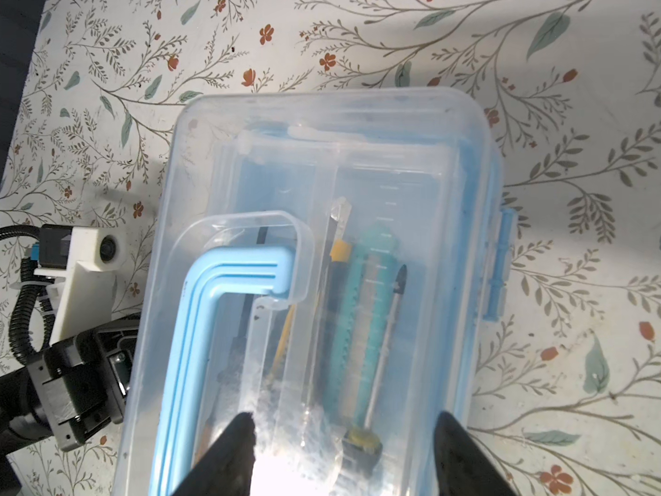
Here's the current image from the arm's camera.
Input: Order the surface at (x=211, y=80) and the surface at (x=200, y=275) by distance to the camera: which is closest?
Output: The surface at (x=200, y=275)
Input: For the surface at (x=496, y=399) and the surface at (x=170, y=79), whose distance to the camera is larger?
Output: The surface at (x=170, y=79)
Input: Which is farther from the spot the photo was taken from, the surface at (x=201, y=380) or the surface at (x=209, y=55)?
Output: The surface at (x=209, y=55)
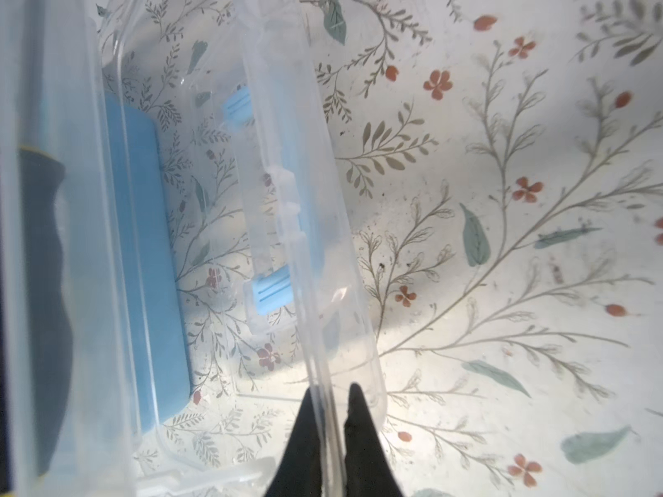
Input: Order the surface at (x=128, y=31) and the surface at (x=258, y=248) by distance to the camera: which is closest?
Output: The surface at (x=258, y=248)
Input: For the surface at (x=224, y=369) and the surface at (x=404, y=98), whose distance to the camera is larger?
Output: The surface at (x=224, y=369)
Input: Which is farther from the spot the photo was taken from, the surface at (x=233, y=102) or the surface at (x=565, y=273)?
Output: The surface at (x=233, y=102)
